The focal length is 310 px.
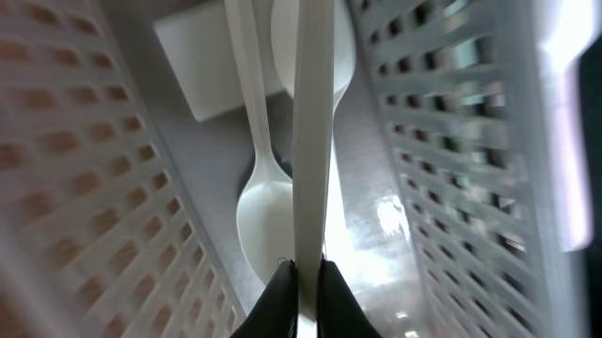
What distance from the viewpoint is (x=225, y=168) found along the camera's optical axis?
152 mm

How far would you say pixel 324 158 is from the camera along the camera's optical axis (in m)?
0.07

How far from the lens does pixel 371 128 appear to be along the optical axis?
0.502 ft

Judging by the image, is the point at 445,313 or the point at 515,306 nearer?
the point at 515,306

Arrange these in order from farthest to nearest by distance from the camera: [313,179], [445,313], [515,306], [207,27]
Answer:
[445,313]
[207,27]
[515,306]
[313,179]

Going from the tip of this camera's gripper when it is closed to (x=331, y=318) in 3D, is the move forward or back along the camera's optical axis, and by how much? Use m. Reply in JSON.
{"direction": "back", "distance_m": 0.036}

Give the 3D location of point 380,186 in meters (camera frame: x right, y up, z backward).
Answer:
(0.041, -0.009, -0.161)

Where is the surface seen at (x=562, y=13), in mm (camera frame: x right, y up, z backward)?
(115, 69, -134)

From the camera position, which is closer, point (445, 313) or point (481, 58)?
point (481, 58)

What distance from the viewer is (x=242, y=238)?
15.3 centimetres

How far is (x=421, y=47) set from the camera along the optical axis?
9.6 cm

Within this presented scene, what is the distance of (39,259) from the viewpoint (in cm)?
7.3

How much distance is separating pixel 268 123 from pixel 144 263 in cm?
7.8

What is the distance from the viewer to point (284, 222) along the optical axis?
15.5 cm

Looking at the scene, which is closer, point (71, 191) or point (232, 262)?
point (71, 191)

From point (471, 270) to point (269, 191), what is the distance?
9.2cm

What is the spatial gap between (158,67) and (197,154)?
4.3cm

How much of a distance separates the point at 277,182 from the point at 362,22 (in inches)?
3.24

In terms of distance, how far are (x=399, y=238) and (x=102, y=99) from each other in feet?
0.51

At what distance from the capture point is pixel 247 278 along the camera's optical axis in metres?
0.17

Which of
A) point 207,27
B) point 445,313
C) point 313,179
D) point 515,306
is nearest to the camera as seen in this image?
point 313,179

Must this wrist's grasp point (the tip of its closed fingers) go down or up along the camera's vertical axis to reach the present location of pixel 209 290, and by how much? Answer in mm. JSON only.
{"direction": "down", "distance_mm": 25}

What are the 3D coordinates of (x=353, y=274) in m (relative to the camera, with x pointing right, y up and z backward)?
(0.028, -0.060, -0.173)

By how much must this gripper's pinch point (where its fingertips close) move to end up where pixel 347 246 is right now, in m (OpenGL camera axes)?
(0.025, -0.009, -0.073)

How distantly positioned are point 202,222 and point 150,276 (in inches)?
1.96

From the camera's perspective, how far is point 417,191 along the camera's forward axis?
0.14 metres

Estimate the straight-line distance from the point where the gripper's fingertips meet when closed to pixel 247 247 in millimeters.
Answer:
65
